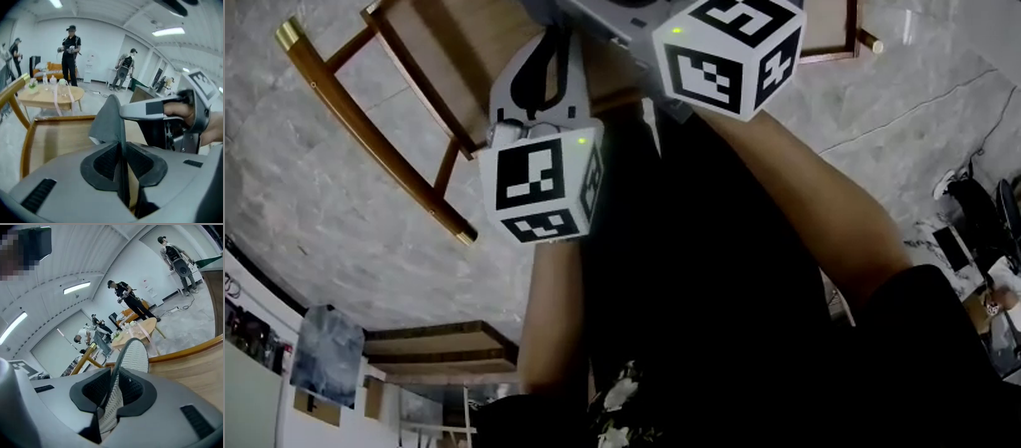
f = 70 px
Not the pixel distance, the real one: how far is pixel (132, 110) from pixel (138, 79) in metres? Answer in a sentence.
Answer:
A straight line from pixel (132, 110) to pixel (138, 79) would be 3.91 metres long.
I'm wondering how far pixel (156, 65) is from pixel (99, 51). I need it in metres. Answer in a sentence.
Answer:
The Euclidean distance from pixel (99, 51) to pixel (156, 65) measures 3.37 metres.
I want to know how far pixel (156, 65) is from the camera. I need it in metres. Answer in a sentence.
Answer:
Along the camera's viewing axis, pixel (156, 65) is 2.90 metres out.
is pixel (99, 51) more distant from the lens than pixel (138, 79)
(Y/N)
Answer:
N
